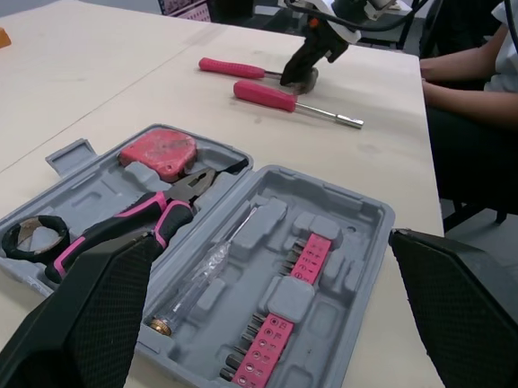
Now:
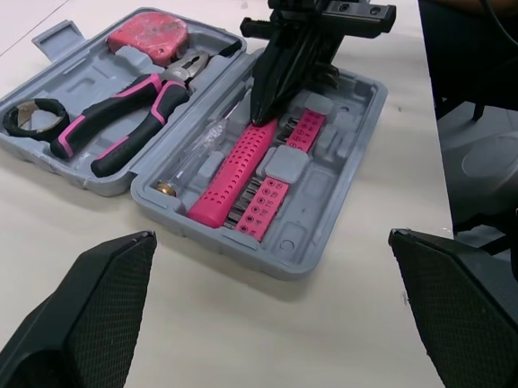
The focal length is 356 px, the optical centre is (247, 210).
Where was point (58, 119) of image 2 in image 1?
[59, 238]
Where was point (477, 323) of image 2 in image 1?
on the gripper
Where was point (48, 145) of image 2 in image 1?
[43, 268]
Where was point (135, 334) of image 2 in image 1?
on the gripper
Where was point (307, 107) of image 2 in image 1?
[313, 230]
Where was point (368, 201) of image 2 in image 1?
[380, 339]
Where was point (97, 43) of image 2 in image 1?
[108, 158]
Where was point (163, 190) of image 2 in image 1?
[157, 328]
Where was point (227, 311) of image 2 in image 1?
out of view
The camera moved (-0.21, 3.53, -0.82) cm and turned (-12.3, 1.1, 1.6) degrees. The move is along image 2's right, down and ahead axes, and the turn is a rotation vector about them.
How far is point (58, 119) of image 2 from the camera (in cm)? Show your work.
Match in image 1: (59, 238)
Lens distortion: small
Corrected for the turn = (59, 238) rotated by (12.3, -1.1, -1.6) degrees = (49, 167)
Disparity in y = 167 − 119 = 48 px
Pixels from centre = 167 − 210 = -43 px
Depth = (focal length × move down − pixels from centre × move ahead) / disparity = (356 × 3.53 − (-43) × (-0.82)) / 48 = (1256.68 − 35.26) / 48 = 1221.42 / 48 = 25.4 cm
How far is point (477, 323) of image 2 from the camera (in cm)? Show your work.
Match in image 1: it moves with the camera, so can't triangulate
Depth ≈ 6.5 cm
